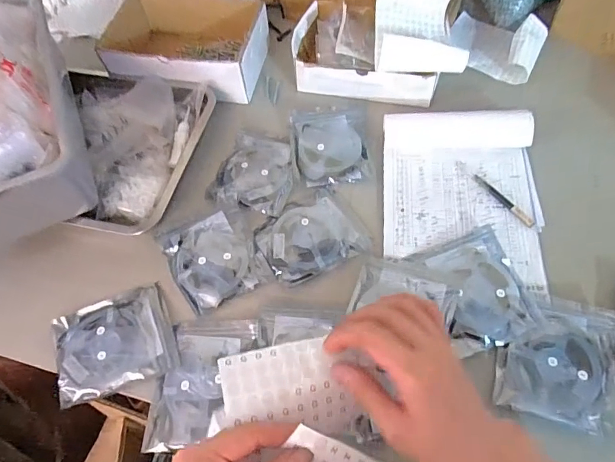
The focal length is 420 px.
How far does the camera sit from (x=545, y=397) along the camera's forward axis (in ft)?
1.560

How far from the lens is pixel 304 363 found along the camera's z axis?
33.7 cm

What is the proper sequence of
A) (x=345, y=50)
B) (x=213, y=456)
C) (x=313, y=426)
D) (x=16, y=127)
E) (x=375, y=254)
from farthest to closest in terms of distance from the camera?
(x=345, y=50) → (x=375, y=254) → (x=16, y=127) → (x=313, y=426) → (x=213, y=456)

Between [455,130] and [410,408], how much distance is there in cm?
48.9

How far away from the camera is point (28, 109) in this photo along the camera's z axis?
1.796 feet

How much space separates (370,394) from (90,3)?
1.039 meters

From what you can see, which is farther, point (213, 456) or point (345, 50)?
point (345, 50)

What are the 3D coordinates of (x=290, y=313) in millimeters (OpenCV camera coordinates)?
(-23, 108, 551)

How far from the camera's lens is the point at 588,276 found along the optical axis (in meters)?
0.565

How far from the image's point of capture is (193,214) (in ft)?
2.062

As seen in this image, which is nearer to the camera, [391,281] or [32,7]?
[391,281]

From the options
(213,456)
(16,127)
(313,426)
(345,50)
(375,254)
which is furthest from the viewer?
(345,50)

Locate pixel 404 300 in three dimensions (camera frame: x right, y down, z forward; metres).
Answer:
(0.077, 0.055, 0.334)

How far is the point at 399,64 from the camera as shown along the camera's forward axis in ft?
2.101

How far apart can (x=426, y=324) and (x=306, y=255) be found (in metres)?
0.286

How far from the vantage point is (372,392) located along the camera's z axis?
0.995 feet

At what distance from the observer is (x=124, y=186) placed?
2.079 feet

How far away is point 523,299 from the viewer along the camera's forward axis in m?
0.530

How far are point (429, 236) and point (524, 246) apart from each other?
128 millimetres

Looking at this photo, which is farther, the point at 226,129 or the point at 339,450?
the point at 226,129

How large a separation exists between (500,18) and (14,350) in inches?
40.83

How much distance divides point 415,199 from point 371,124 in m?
0.153

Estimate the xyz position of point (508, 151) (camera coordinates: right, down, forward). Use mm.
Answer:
(305, -121, 639)
